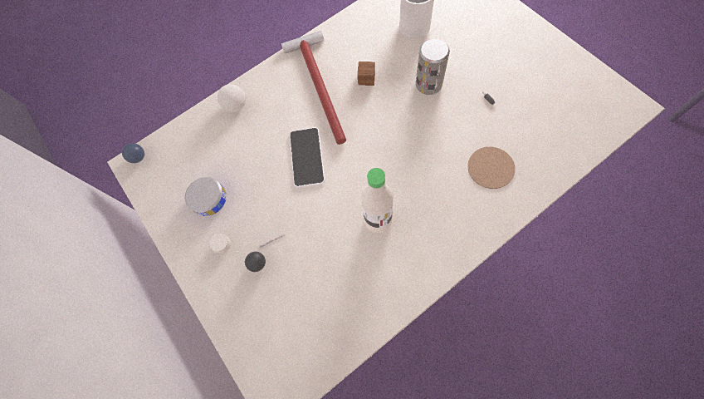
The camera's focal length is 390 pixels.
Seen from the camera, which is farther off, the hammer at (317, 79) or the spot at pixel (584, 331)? the spot at pixel (584, 331)
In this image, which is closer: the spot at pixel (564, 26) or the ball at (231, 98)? the ball at (231, 98)
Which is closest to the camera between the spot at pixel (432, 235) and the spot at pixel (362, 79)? the spot at pixel (432, 235)
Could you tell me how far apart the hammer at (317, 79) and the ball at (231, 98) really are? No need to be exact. 0.21 m
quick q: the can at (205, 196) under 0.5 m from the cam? no
